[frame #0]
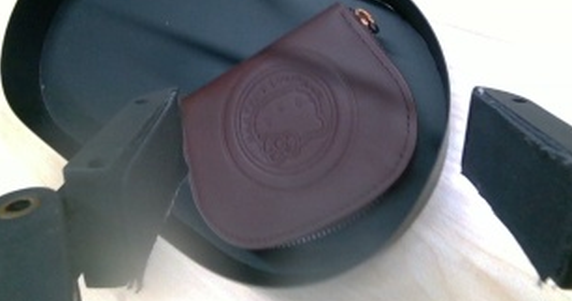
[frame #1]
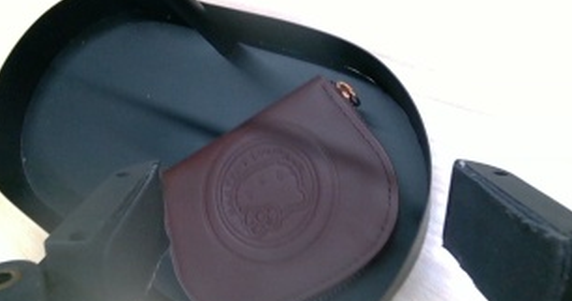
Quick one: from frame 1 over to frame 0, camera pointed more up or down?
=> down
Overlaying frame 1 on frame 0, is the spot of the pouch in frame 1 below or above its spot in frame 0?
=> below
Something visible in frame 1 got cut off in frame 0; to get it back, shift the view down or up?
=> up
